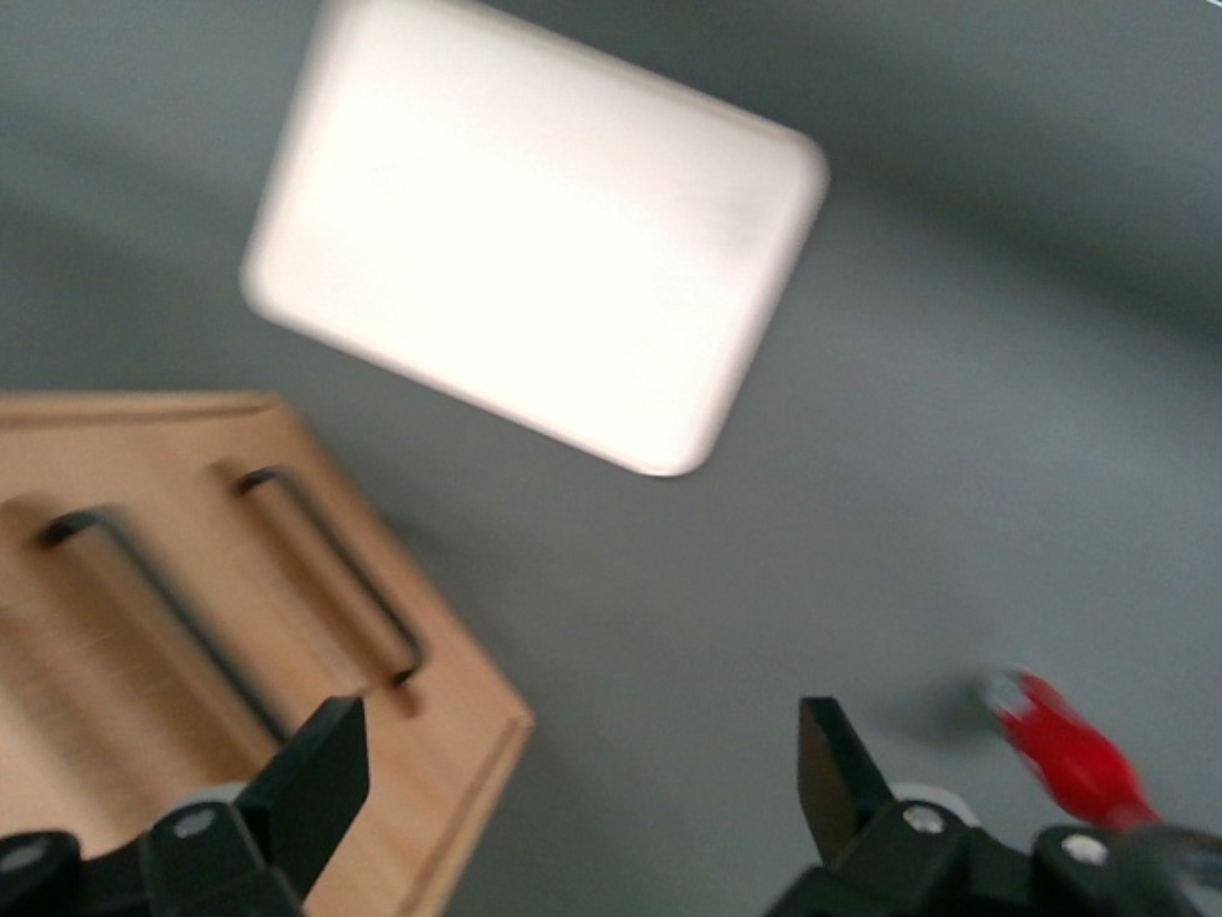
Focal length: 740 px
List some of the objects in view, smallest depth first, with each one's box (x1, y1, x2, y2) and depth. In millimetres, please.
- wooden drawer box: [0, 394, 531, 917], 375 mm
- red screwdriver: [981, 671, 1161, 831], 464 mm
- white rectangular tray: [242, 0, 827, 476], 554 mm

